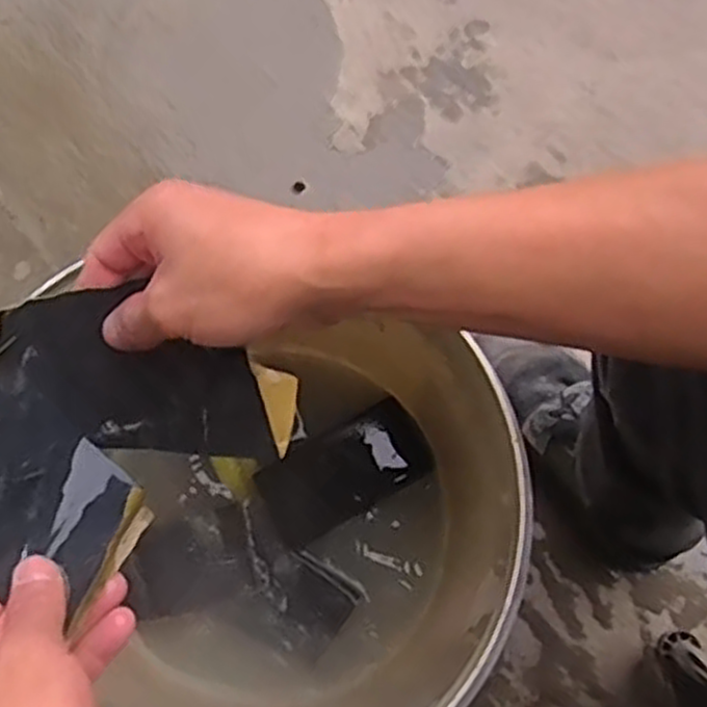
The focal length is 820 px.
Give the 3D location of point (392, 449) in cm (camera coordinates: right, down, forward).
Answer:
(3.1, 7.7, 66.2)

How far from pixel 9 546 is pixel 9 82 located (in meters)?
0.696

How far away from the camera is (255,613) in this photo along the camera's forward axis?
0.635m

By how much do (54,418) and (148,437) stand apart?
44 millimetres

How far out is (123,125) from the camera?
86.6cm

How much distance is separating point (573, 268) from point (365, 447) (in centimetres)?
39.6

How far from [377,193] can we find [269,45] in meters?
0.211

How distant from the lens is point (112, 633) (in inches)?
13.85

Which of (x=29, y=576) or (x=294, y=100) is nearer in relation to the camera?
(x=29, y=576)

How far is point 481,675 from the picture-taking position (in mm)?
398

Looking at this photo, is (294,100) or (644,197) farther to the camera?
(294,100)

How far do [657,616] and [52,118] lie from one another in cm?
78.6

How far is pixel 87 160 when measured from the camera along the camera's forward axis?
861 mm

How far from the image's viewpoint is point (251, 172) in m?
0.859

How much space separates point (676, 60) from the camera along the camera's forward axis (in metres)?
0.886

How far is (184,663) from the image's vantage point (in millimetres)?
618

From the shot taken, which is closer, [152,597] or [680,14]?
[152,597]

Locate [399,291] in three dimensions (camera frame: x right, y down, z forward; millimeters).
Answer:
(17, -23, 301)

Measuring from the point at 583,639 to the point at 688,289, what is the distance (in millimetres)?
547

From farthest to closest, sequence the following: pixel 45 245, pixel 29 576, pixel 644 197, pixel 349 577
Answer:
pixel 45 245 → pixel 349 577 → pixel 29 576 → pixel 644 197

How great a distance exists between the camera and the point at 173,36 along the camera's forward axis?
89.1 cm

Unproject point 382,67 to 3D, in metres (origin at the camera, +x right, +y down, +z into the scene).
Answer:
(0.031, -0.317, 0.891)

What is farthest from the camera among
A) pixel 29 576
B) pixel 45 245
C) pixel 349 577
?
pixel 45 245
